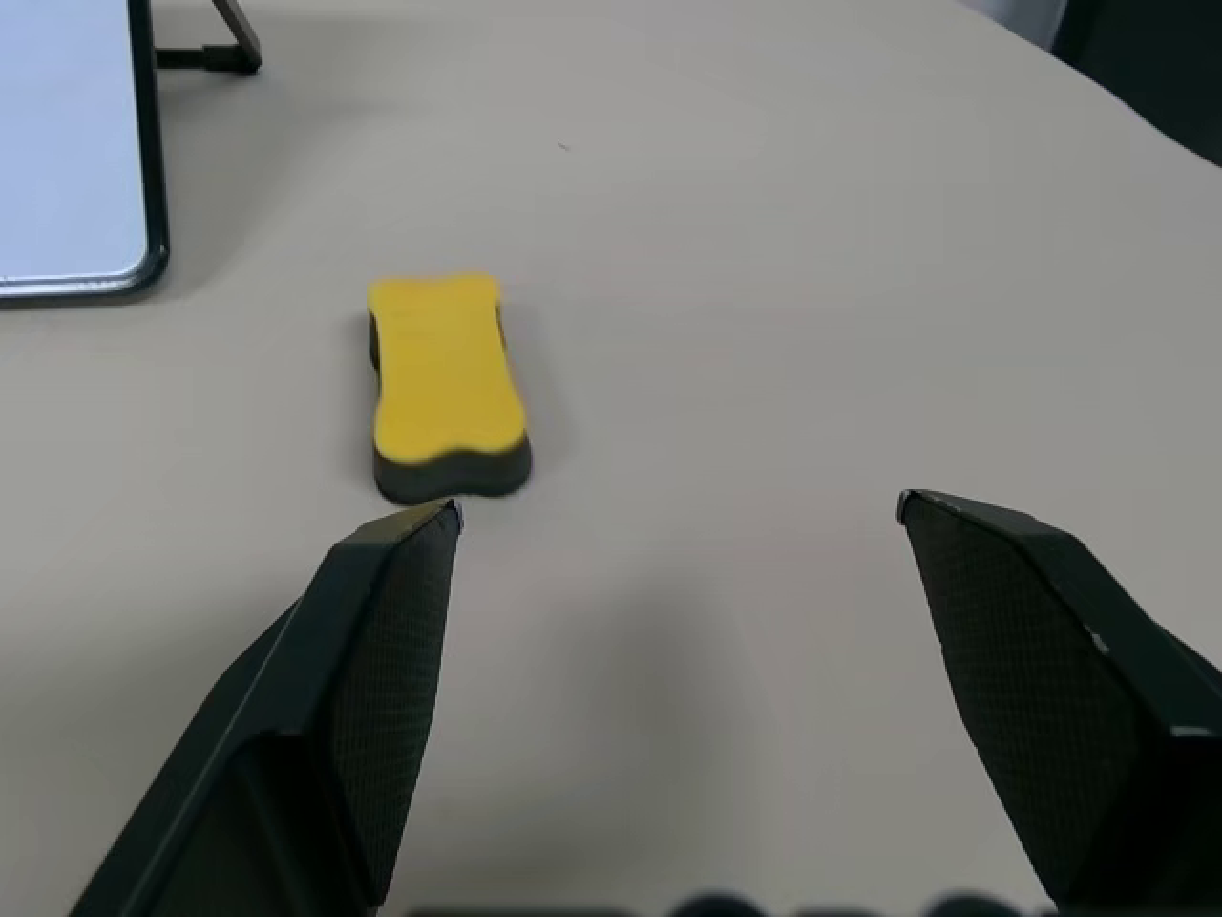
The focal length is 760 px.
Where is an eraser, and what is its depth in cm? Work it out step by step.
Location: (443, 388)
Edges: (379, 393), (516, 385)
Size in the image = √((516 − 379)² + (393 − 385)²) = 137 px
True size ≈ 3.2 cm
Distance from the camera = focal length × true size ÷ size in the image = 760 × 3.2 ÷ 137 = 17.8 cm
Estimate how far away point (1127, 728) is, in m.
0.060
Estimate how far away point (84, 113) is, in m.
0.206
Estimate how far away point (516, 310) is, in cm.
22.2
